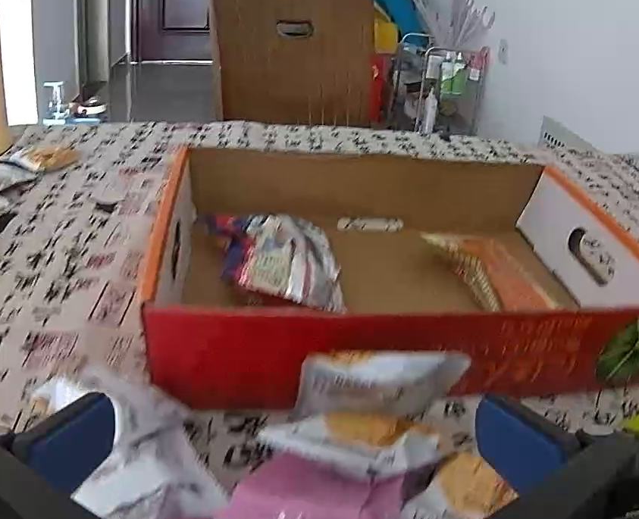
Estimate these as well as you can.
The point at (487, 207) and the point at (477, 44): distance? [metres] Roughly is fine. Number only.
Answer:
1.93
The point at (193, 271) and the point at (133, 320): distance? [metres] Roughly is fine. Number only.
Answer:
0.07
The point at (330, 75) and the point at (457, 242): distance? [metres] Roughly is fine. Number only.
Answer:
0.92
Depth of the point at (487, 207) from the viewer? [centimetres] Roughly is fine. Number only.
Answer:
51
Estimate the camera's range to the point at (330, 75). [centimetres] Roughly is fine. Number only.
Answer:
125
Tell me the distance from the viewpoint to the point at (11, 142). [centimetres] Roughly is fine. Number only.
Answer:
61
